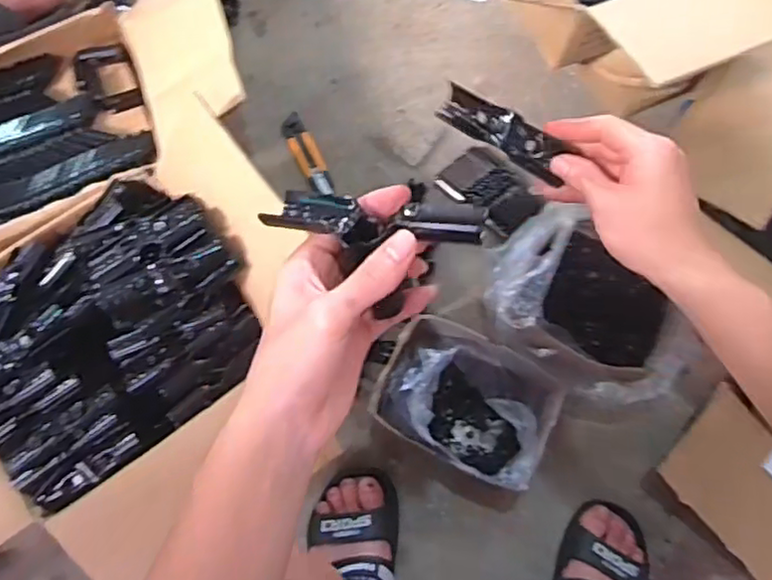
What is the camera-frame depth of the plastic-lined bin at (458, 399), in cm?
83.8
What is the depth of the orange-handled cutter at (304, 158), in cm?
96.2
